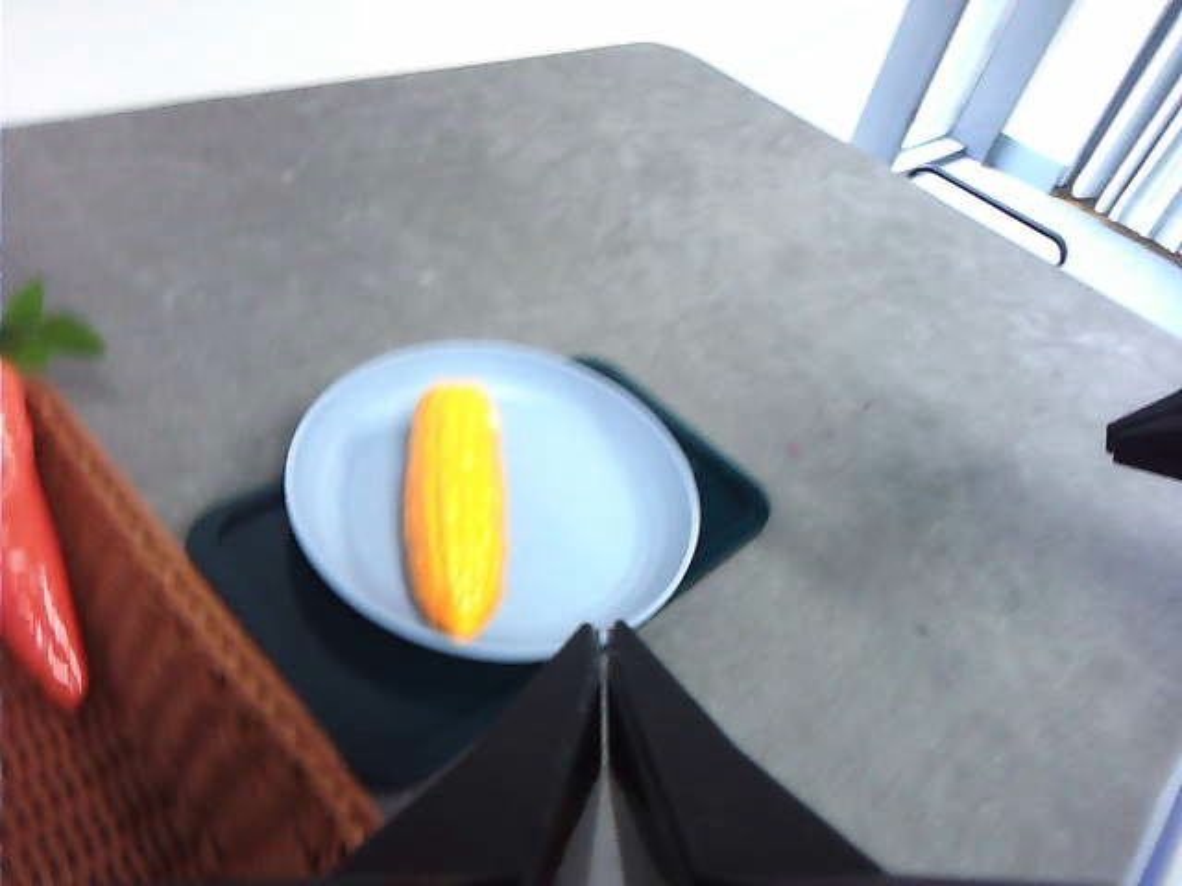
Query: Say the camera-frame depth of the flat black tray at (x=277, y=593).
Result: 37cm
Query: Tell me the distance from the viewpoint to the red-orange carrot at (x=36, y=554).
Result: 31cm
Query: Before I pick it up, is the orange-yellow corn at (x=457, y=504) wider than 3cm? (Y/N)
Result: Y
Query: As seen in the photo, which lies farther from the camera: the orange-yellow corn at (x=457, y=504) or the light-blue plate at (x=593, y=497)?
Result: the light-blue plate
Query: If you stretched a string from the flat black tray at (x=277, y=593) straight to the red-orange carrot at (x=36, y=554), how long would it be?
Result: 9cm
